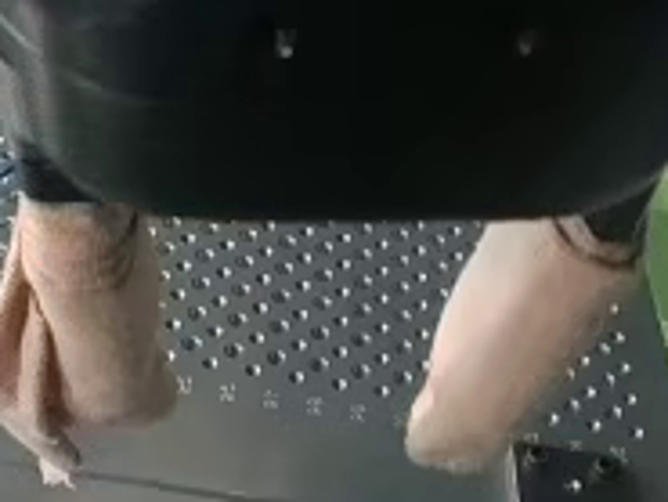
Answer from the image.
Q1. Which is closer to where the photo was taken from, the spot at pixel 272,467 or the spot at pixel 185,251?
A1. The spot at pixel 272,467

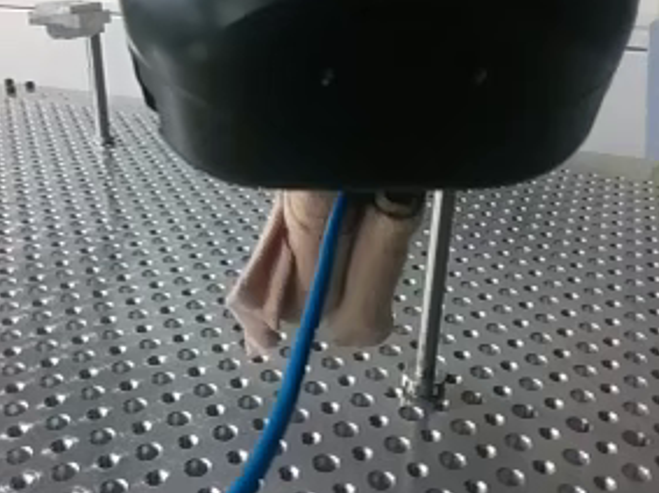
Q2. Which is closer to where the photo was taken from, the slim metal post located at 434,294 or the spot at pixel 17,47?
A2. The slim metal post located at 434,294

